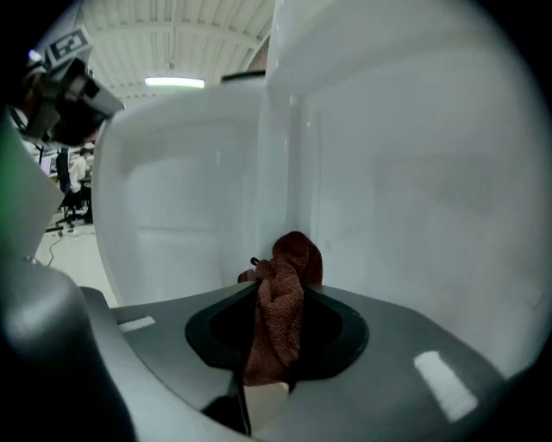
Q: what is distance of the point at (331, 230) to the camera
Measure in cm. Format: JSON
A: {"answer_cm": 18.1}
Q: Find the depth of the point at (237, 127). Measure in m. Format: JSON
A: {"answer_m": 0.146}
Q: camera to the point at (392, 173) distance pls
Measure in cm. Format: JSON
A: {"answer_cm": 17.2}
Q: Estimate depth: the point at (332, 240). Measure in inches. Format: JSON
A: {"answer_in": 7.2}
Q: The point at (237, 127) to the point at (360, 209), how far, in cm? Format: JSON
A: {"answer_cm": 21.6}
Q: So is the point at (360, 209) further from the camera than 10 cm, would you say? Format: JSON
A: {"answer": true}
